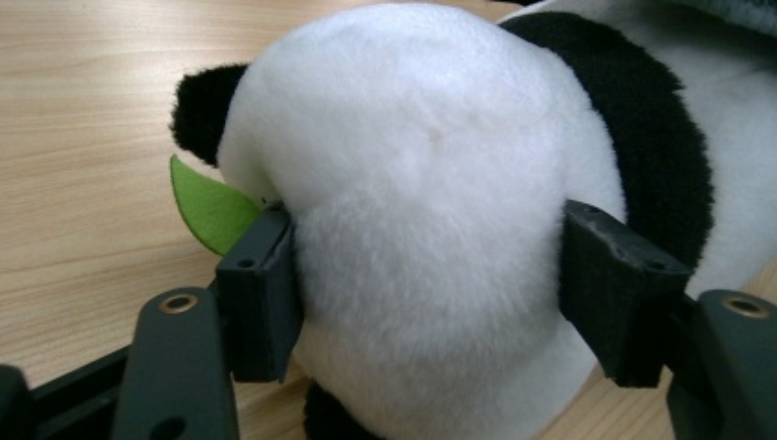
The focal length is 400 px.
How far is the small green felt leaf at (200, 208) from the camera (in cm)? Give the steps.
Real size ≈ 1.5 cm
Edges: (188, 229), (217, 182)
Size in pixels = √((217 - 188)² + (229 - 182)²) = 55 px
Depth = focal length · real size / size in pixels = 400 · 1.5 / 55 = 10.9 cm
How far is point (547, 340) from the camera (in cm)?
8.8
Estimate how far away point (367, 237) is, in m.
0.08
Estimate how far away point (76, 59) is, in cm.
20.4
